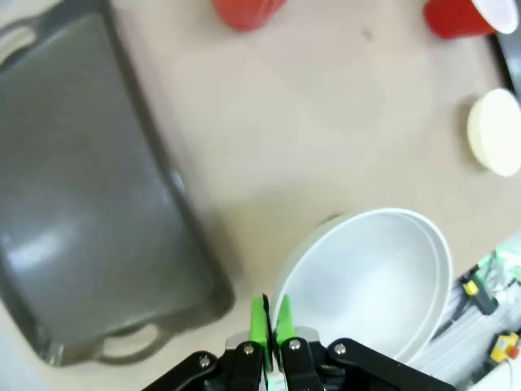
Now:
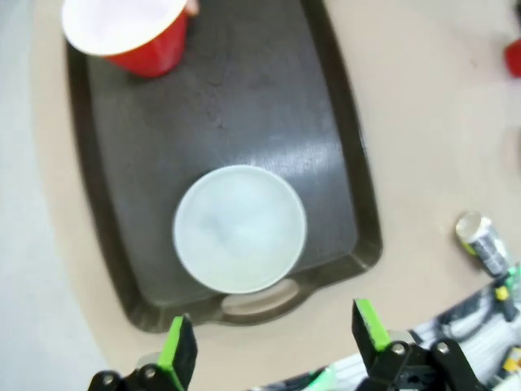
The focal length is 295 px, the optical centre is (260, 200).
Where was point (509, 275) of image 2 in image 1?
[477, 268]
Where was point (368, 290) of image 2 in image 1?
[241, 330]
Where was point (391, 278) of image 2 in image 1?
hidden
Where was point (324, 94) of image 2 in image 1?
[142, 138]
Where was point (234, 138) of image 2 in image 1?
[69, 204]
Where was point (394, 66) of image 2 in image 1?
[233, 75]
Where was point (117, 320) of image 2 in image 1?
[39, 357]
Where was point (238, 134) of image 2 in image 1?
[72, 200]
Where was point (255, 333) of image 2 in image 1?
[139, 369]
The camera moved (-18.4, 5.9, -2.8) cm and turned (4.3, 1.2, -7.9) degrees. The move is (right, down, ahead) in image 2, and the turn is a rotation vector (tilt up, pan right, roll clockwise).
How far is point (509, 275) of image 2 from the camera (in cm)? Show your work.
Match in image 1: (477, 268)
Lens distortion: too large to triangulate
Estimated depth ≈ 51.8 cm
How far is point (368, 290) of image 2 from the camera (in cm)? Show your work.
Match in image 1: (241, 330)
Lens distortion: too large to triangulate
Estimated depth ≈ 33.8 cm
